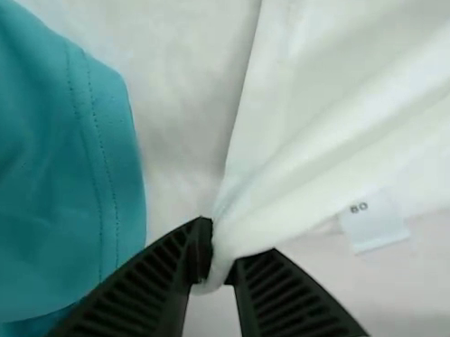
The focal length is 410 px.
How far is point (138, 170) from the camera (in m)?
0.169
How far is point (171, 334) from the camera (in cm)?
9.5
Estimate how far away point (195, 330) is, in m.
0.211
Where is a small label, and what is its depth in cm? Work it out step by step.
Location: (371, 224)
Edges: (347, 236), (400, 209)
Apparent size = √((400 − 347)² + (236 − 209)²) = 59 px
True size ≈ 2.6 cm
Distance from the camera = focal length × true size / apparent size = 410 × 2.6 / 59 = 18.1 cm
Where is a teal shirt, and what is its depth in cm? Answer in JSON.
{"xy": [28, 164], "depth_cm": 16.8}
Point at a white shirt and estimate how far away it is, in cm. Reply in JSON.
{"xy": [352, 91], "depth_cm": 15.7}
